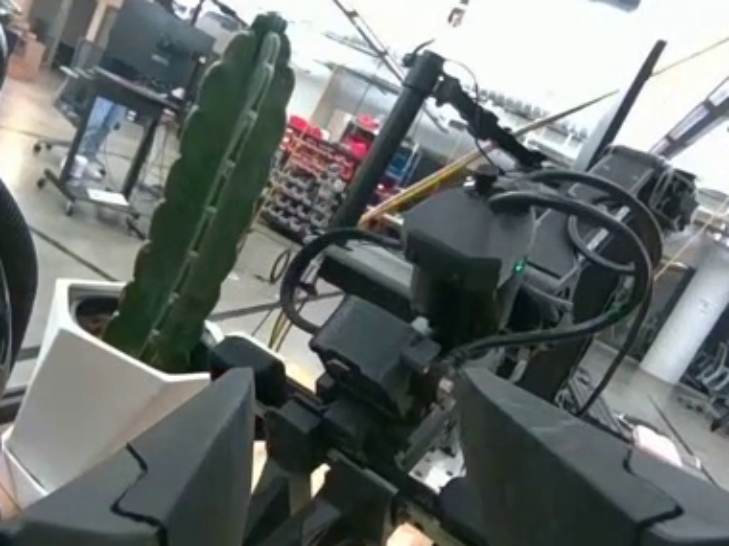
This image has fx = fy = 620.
Q: Would someone who claims the cactus at (x=235, y=121) lies left of the image centre be mistaken?
A: no
Q: Should a rope on the cactus at (x=235, y=121) be pulled rightwards to centre it in the frame?
A: yes
